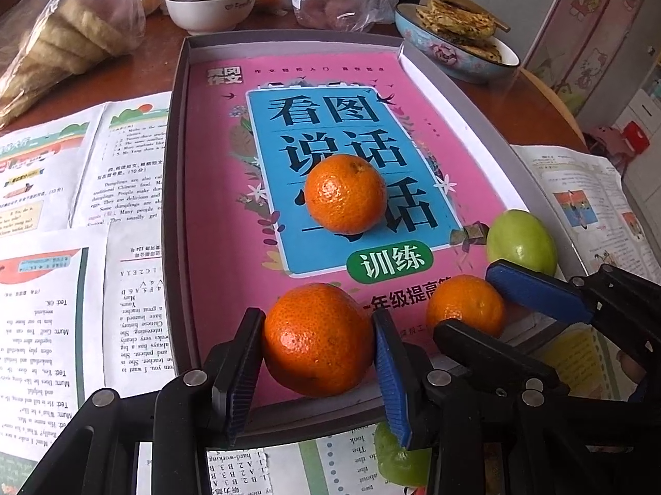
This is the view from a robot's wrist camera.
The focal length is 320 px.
Edge to edge, how wide is the orange seen at (317, 332) (centimetres)? A rough figure will do.
Answer:
4 cm
Depth of the green fruit seen at (521, 239) from the viewer (centimetres)? A rough figure will do.
Answer:
15 cm
For the orange seen at (317, 332) and the white bowl seen at (202, 6), whose distance to the camera is larger?
Answer:
the white bowl
